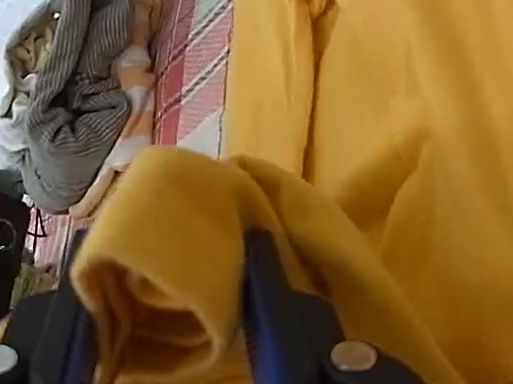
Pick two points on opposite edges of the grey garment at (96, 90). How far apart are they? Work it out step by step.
True span: about 8.1 cm
Opposite edges: (39, 71), (129, 101)
Span in the image = sqrt((129 - 39)^2 + (101 - 71)^2) = 95 px
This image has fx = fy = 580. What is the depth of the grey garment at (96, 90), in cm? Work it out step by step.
Distance from the camera = focal length * true span / span in the image = 580 * 8.1 / 95 = 49.5 cm
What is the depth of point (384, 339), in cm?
12.3
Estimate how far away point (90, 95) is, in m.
0.508
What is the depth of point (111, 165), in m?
0.497
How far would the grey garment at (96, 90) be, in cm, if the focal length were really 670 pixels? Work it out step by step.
Distance from the camera = focal length * true span / span in the image = 670 * 8.1 / 95 = 57.1 cm
